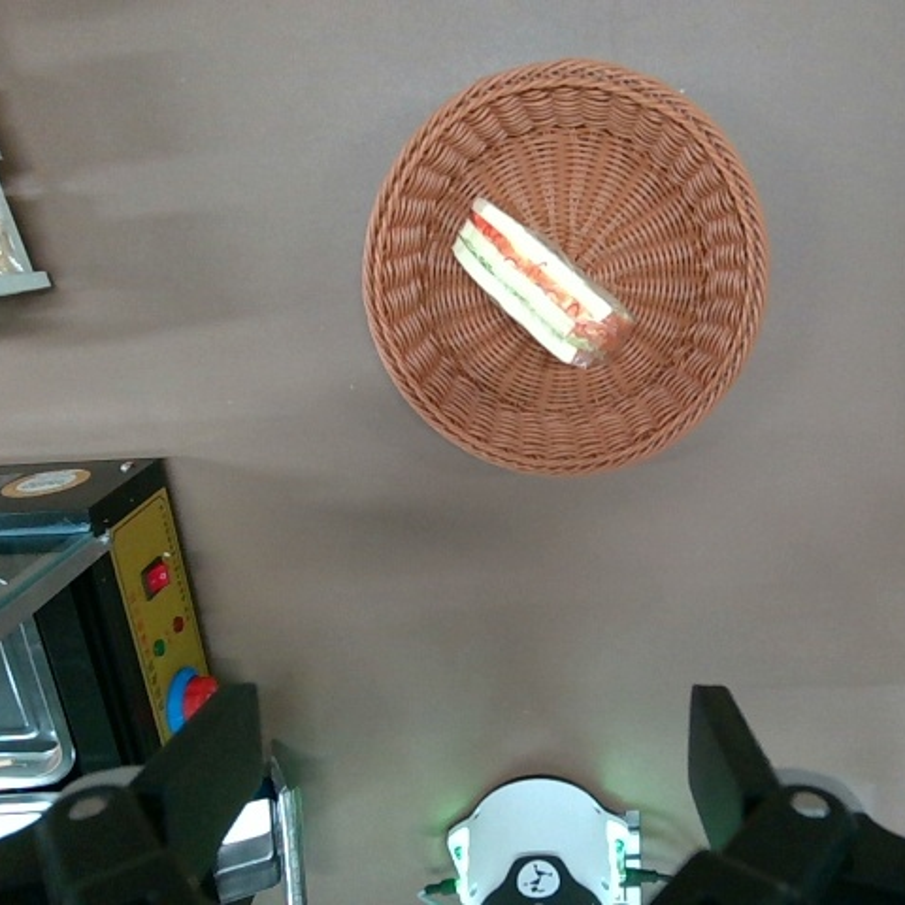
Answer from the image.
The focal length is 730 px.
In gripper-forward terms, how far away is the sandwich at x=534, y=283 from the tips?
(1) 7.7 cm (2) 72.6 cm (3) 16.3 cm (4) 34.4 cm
(4) 34.4 cm
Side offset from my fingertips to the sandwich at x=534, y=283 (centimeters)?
1.4 cm right
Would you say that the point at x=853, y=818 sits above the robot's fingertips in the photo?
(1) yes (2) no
(2) no
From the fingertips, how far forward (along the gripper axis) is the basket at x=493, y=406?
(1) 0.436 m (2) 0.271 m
(1) 0.436 m
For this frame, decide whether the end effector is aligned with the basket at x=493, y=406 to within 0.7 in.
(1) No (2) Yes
(1) No
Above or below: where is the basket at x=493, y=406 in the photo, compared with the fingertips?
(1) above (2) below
(1) above
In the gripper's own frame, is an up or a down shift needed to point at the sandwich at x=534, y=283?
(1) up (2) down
(1) up
